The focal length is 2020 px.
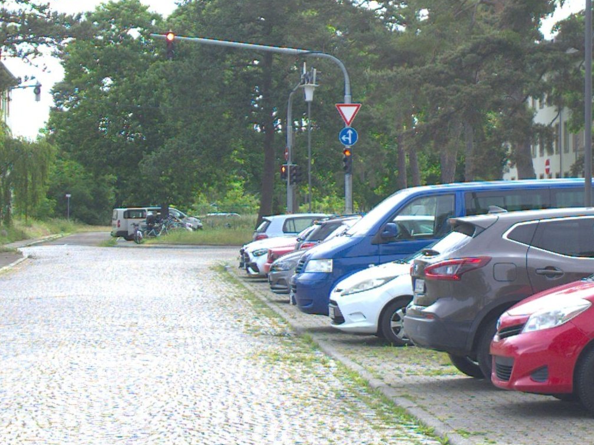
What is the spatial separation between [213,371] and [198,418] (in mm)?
4419

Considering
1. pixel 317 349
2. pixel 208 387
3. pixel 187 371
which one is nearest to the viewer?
pixel 208 387

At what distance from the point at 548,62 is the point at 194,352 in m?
29.2

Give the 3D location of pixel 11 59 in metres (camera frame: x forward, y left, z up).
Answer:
(71.32, 10.10, 5.74)

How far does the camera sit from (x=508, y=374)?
631 inches

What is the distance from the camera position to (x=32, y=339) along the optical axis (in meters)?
23.6

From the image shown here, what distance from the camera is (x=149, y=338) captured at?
2417cm

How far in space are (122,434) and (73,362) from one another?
6109mm

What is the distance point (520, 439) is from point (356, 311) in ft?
33.2

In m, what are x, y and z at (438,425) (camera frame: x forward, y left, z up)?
(15.09, -1.05, -1.51)

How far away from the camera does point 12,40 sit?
66.3 meters

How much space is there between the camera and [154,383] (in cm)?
1766

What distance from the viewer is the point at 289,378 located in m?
19.0

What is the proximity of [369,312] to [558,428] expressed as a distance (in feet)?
30.8

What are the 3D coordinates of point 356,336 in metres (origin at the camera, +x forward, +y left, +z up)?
(25.91, -0.77, -1.45)

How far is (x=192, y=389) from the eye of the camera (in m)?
16.9

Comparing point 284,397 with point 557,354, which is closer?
point 557,354

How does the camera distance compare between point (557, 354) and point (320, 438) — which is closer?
point (320, 438)

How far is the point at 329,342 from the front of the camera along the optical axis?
24755 millimetres

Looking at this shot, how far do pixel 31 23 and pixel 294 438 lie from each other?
189 ft

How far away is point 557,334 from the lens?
15.2m

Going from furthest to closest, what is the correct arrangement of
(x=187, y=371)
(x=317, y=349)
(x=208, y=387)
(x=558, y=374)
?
(x=317, y=349) → (x=187, y=371) → (x=208, y=387) → (x=558, y=374)

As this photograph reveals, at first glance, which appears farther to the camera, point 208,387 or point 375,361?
point 375,361
